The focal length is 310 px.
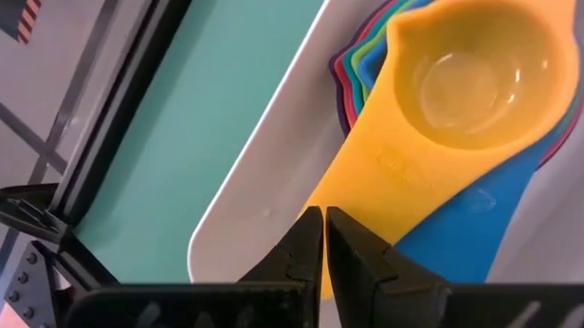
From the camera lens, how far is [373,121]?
98 millimetres

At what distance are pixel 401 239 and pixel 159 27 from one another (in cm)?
21.1

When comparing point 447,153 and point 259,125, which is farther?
point 259,125

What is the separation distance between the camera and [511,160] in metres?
0.092

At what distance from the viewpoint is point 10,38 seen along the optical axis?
5.042 feet

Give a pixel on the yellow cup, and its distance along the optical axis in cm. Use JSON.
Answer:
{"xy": [464, 98], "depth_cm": 10.1}

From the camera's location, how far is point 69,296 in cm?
27.6

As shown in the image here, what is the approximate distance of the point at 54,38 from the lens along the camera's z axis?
4.743 ft

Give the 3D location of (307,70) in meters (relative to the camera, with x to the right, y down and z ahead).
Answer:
(0.006, -0.038, 0.125)

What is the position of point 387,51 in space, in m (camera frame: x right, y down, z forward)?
(0.034, -0.040, 0.108)

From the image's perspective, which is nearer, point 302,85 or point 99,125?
point 302,85

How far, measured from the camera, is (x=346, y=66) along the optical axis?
0.118 m

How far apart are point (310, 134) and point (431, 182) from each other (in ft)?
0.306

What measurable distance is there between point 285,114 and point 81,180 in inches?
8.08

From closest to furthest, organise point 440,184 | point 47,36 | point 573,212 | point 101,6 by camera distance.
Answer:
point 440,184 → point 573,212 → point 101,6 → point 47,36

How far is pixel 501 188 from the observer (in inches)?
3.69

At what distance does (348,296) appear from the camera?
0.075 meters

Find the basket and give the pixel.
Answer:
(265, 183)

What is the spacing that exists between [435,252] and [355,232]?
39mm
